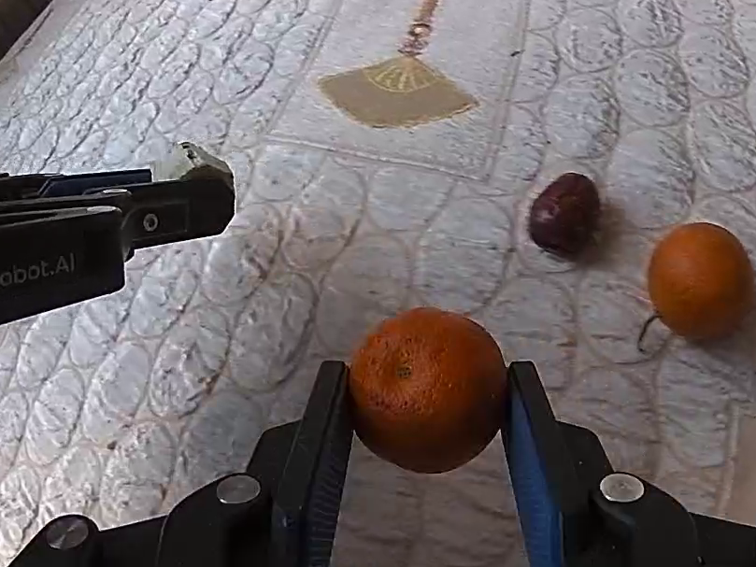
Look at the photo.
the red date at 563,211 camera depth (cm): 17
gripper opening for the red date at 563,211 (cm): 2
